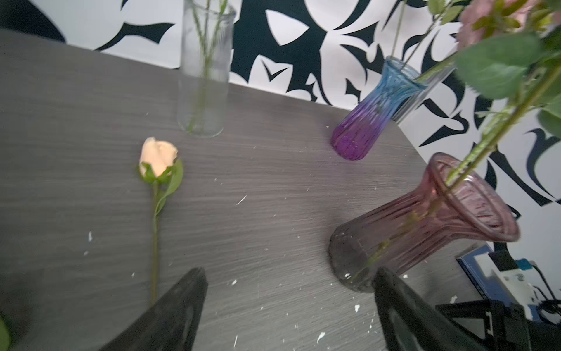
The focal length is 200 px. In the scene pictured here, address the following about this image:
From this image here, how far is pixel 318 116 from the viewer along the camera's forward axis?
605 mm

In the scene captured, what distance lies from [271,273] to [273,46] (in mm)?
508

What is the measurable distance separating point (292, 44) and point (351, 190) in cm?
39.6

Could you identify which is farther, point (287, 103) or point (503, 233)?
point (287, 103)

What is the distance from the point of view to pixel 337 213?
403 millimetres

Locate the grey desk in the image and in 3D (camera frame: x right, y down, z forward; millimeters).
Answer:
(273, 197), at (-25, 51, 364)

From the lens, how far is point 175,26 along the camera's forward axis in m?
0.441

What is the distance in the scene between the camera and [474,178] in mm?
229

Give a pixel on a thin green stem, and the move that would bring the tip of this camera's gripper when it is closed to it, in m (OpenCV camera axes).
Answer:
[155,234], offset (-0.171, 0.030, 0.162)

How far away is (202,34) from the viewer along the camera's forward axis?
0.276 m

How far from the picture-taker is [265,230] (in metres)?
0.322

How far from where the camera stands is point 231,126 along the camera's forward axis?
1.423 feet

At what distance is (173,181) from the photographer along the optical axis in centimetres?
27.1

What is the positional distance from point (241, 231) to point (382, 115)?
0.375 metres

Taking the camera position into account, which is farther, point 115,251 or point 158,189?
point 158,189

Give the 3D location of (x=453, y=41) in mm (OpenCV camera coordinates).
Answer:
(559, -396, 658)

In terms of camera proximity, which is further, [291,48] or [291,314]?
[291,48]

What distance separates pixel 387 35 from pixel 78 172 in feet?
2.508

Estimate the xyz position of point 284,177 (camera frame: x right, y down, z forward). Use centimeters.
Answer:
(-0.6, 1.8, 40.5)
